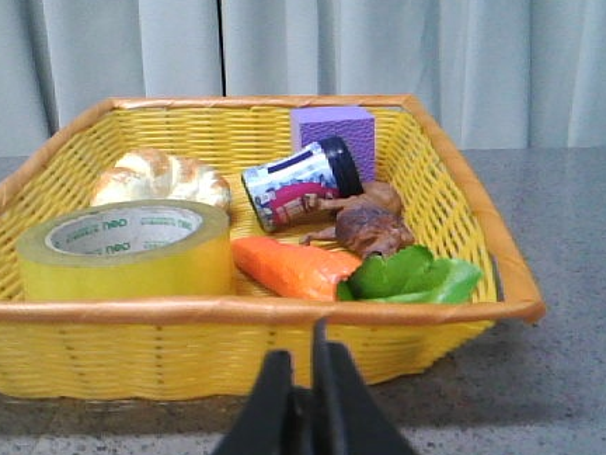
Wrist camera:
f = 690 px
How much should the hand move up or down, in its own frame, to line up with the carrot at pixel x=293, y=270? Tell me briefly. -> Move 8.5 centimeters down.
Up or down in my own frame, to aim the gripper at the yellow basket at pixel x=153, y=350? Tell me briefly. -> The gripper should go down.
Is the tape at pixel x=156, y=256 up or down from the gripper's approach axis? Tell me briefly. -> Move down.
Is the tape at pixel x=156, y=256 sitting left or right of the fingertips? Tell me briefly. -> I'm going with left.
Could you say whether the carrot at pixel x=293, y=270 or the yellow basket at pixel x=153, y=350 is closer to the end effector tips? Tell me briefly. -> Closer one's the yellow basket.
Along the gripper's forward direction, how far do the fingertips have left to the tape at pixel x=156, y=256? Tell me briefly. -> It's 20.3 centimeters.
